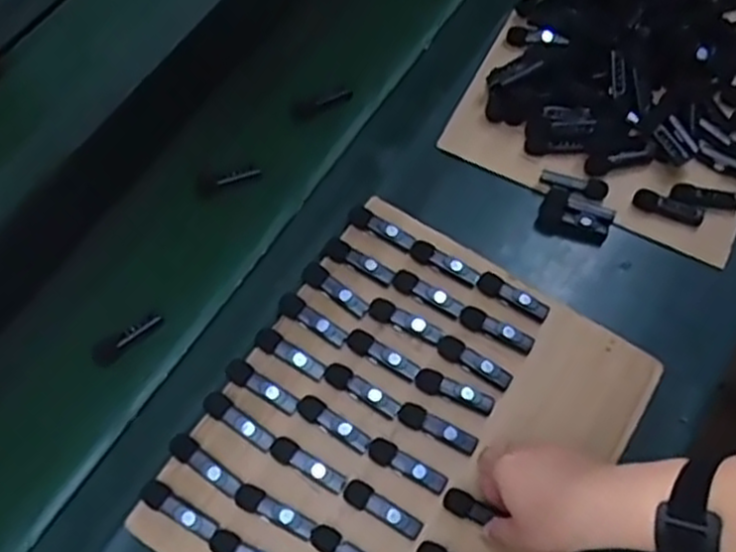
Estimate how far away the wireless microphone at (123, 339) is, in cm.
66.9
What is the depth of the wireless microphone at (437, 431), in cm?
60.0
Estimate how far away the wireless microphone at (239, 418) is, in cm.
59.9
